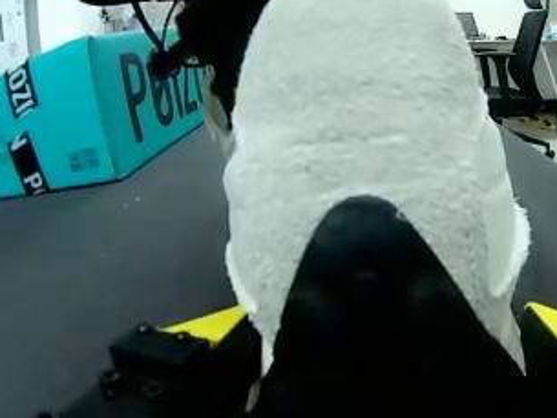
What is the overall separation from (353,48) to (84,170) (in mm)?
411

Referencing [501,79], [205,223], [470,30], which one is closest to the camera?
[205,223]

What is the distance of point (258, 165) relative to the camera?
77mm

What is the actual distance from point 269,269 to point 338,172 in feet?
0.081

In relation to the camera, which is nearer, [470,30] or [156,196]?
[156,196]

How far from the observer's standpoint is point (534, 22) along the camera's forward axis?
166.6 cm

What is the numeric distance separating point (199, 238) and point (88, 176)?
0.787 feet

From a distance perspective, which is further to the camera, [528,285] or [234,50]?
[234,50]

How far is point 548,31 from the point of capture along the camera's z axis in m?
2.081

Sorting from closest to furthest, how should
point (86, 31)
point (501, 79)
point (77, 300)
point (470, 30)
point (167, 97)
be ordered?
1. point (77, 300)
2. point (167, 97)
3. point (501, 79)
4. point (470, 30)
5. point (86, 31)

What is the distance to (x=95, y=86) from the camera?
0.360 meters

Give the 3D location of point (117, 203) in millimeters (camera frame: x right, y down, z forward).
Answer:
(-152, -2, 337)

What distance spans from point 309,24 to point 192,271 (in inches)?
6.44

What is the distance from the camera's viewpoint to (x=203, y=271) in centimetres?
20.7

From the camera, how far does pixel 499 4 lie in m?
2.502

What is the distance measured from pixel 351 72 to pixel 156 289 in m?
0.168

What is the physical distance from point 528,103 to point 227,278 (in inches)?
89.58

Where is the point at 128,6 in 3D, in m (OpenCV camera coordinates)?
(-1.574, -1.840, 3.159)

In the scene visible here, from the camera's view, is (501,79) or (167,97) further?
(501,79)

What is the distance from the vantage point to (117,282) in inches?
8.36

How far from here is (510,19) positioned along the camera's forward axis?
2530 mm

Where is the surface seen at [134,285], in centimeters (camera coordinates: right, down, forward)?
(-8.4, 4.3, 20.5)

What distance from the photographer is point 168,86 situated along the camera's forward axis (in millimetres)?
505
